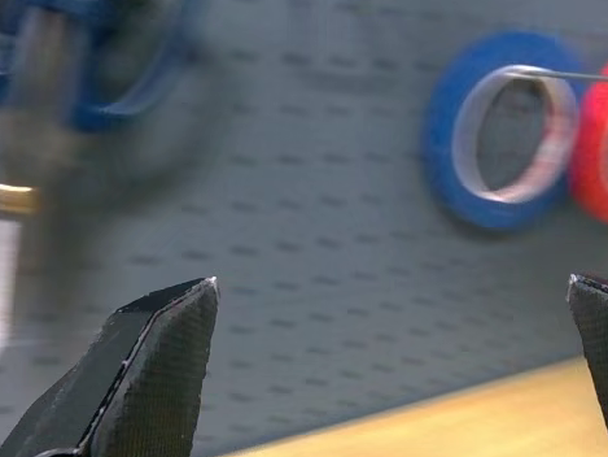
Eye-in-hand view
### closest to cam between the spot at (x=184, y=338) and the spot at (x=201, y=234)?
The spot at (x=184, y=338).

### closest to cam between the spot at (x=257, y=349) and the spot at (x=223, y=161)?
The spot at (x=223, y=161).

### How far away from the viewer does the spot at (x=349, y=164) sit, in inches?
10.8 inches.

### What's the 3D distance the spot at (x=184, y=338) to the spot at (x=364, y=252), in inches?
8.7 inches.

### The spot at (x=364, y=252): more than 5.7 inches from the lens or not? True or false?
True.

